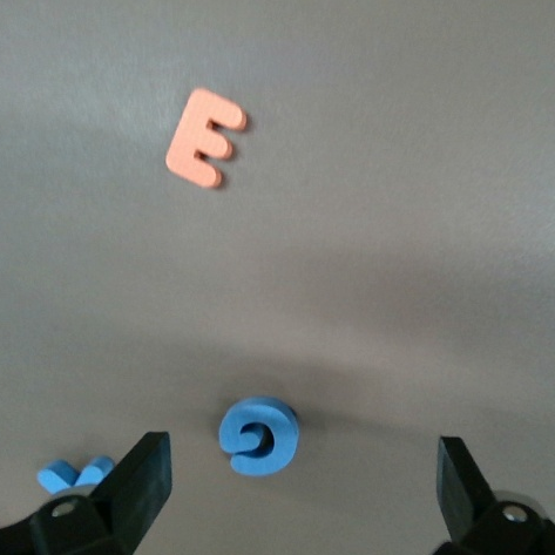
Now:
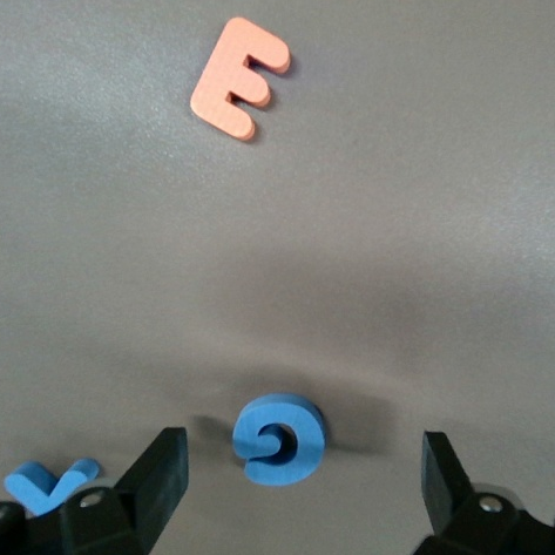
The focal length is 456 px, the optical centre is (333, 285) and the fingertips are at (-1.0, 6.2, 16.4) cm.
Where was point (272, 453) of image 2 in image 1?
[253, 448]
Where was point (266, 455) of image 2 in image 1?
[248, 450]
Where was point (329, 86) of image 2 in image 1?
[281, 137]
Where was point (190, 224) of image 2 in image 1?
[175, 255]
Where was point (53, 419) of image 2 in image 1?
[73, 424]
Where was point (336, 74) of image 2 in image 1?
[287, 127]
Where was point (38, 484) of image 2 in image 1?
[64, 478]
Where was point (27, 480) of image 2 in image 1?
[56, 475]
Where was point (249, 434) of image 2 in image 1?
[232, 432]
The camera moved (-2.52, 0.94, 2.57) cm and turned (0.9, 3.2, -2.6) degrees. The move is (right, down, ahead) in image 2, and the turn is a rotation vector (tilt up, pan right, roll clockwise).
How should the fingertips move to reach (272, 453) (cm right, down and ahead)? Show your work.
In image 1: (253, 448)
Lens distortion: small
Corrected for the turn = (253, 448) rotated by (-0.9, -3.2, 2.6) degrees = (218, 454)
Shift in x = 218 - 272 = -54 px
Pixels from centre = 218 - 333 = -115 px
Depth = (focal length × move right - pixels from centre × move ahead) / shift = (456 × (-2.52) - (-115) × 2.57) / (-54) = (-1149.12 - (-295.55)) / (-54) = -853.57 / (-54) = 15.8 cm
Right of the camera = (x - centre x) × depth / focal length = (272 - 333) × 15.8 / 456 = -2.1 cm
Down from the camera = (y - centre y) × depth / focal length = (453 - 285) × 15.8 / 456 = 5.8 cm
Offset = (right, down, depth) - fingertips = (-2.1, 5.8, 15.8) - (-1.0, 6.2, 16.4) = (-1.1, -0.4, -0.6) cm
Would the fingertips close on that exact spot? yes
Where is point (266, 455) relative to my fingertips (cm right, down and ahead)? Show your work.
In image 1: (248, 450)
Lens distortion: small
Corrected for the turn = (248, 450) rotated by (-0.9, -3.2, 2.6) degrees = (213, 456)
Shift in x = 213 - 266 = -53 px
Pixels from centre = 213 - 333 = -120 px
Depth = (focal length × move right - pixels from centre × move ahead) / shift = (456 × (-2.52) - (-120) × 2.57) / (-53) = (-1149.12 - (-308.4)) / (-53) = -840.72 / (-53) = 15.9 cm
Right of the camera = (x - centre x) × depth / focal length = (266 - 333) × 15.9 / 456 = -2.3 cm
Down from the camera = (y - centre y) × depth / focal length = (455 - 285) × 15.9 / 456 = 5.9 cm
Offset = (right, down, depth) - fingertips = (-2.3, 5.9, 15.9) - (-1.0, 6.2, 16.4) = (-1.3, -0.3, -0.5) cm
Would the fingertips close on that exact spot? yes
